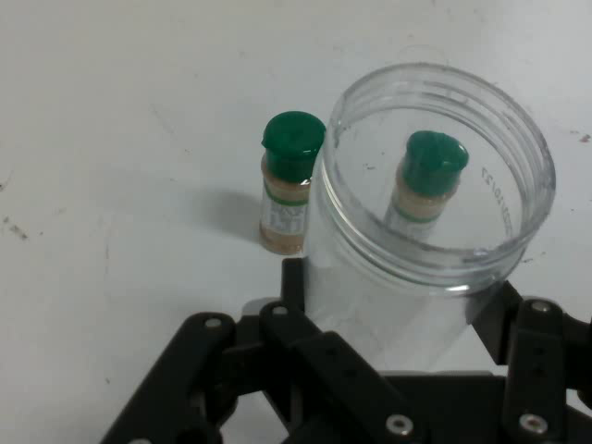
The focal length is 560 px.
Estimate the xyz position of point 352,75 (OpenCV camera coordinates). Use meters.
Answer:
(0.049, -0.129, 0.494)

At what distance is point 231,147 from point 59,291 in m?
0.163

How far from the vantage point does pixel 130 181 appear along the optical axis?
407 mm

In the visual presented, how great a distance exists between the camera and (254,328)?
0.490 ft

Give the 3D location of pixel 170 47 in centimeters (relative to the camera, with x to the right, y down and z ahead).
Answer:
(-11.1, -15.4, 49.7)

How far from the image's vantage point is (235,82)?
477 millimetres

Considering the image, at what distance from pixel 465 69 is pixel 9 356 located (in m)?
0.425

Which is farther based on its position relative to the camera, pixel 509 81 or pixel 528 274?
pixel 509 81

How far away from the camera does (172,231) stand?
38.5cm

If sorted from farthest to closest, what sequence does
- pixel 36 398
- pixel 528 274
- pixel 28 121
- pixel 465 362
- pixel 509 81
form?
pixel 509 81, pixel 28 121, pixel 528 274, pixel 465 362, pixel 36 398

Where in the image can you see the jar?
[422,231]

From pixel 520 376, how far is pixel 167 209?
1.037ft

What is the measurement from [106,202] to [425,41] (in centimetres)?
32.7

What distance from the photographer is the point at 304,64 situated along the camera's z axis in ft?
1.633

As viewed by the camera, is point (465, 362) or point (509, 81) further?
point (509, 81)

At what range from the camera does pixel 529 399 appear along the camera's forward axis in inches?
4.15

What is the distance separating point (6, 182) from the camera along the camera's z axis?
0.398 meters

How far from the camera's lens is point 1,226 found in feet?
1.238
